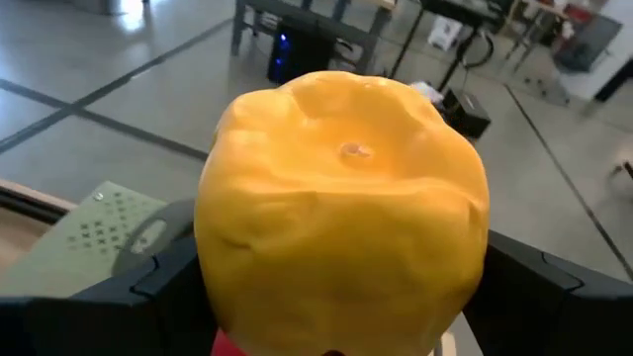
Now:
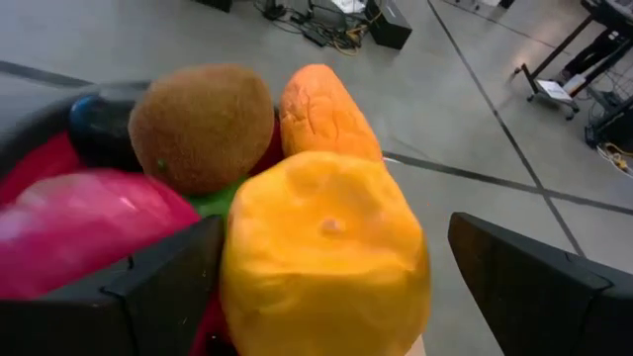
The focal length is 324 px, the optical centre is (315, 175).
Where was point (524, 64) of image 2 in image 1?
[627, 163]
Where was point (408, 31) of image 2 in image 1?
[487, 122]
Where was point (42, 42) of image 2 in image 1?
[169, 117]
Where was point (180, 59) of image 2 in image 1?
hidden
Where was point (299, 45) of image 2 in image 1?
hidden
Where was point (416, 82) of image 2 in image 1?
[495, 173]
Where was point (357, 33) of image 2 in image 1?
hidden
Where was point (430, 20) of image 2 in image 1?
[513, 112]
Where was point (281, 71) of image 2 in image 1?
hidden
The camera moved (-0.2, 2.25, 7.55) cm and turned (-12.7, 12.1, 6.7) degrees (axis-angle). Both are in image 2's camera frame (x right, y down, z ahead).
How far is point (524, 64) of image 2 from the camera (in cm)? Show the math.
In image 1: (627, 163)
Lens distortion: small
Without the rotation = (627, 163) rotated by (12.7, -12.1, -6.7) degrees = (519, 68)
Shift in x = 519 - 524 = -5 px, too small to triangulate
Estimated depth ≈ 373.7 cm
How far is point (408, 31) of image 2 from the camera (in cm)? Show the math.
In image 1: (487, 122)
Lens distortion: small
Without the rotation = (487, 122) rotated by (12.7, -12.1, -6.7) degrees = (404, 36)
Shift in y = 36 - 31 = 5 px, too small to triangulate
Estimated depth ≈ 291.5 cm
